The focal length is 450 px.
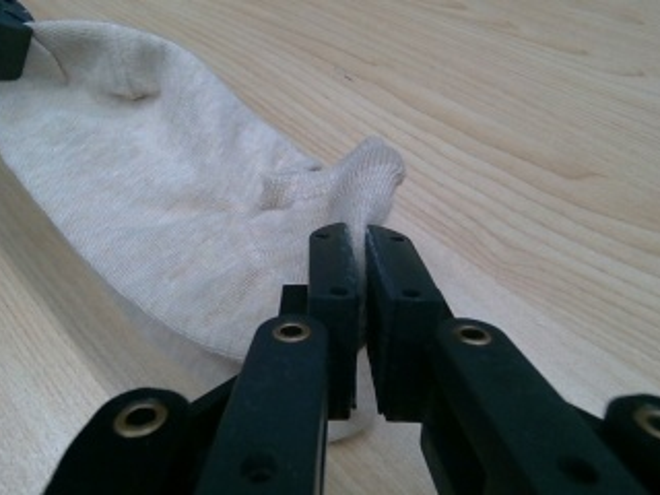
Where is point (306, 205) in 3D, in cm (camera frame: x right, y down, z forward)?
(-0.7, -1.2, 12.5)

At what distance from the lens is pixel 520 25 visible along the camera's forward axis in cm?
29.1

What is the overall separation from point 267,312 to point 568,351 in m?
0.113

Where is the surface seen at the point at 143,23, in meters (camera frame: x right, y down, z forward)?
(-0.125, -0.150, 0.295)

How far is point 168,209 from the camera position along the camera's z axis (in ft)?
0.426

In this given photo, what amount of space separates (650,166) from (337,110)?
0.502 feet

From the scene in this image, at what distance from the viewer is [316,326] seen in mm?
68

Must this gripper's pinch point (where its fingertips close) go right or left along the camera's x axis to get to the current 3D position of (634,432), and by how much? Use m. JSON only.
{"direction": "right", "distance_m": 0.031}

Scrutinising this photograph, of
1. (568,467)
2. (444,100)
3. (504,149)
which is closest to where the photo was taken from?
(568,467)

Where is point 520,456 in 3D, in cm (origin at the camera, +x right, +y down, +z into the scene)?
(2.0, 2.2, 4.8)

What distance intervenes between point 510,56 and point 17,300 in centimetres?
28.3

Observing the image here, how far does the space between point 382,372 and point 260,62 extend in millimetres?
236

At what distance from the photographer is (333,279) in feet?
0.257

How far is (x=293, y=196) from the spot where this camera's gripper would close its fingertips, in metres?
0.030

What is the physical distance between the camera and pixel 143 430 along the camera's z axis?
0.176 ft

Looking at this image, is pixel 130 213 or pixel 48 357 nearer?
pixel 130 213

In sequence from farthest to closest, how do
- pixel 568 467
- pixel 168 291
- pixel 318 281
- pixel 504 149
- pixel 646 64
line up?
pixel 646 64 → pixel 504 149 → pixel 168 291 → pixel 318 281 → pixel 568 467

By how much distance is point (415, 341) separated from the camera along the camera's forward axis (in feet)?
0.237

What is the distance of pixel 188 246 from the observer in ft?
0.386

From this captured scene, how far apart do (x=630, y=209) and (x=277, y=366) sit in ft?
0.644

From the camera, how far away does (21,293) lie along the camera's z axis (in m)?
0.171

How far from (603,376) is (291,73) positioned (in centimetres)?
21.3

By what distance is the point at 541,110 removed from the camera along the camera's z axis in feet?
0.780

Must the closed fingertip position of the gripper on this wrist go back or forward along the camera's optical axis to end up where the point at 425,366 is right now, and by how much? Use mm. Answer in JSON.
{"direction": "back", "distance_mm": 40}

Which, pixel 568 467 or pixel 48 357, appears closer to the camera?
pixel 568 467

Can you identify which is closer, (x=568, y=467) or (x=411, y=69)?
(x=568, y=467)

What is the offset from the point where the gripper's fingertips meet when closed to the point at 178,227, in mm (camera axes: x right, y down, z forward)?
(-48, -12, 11)
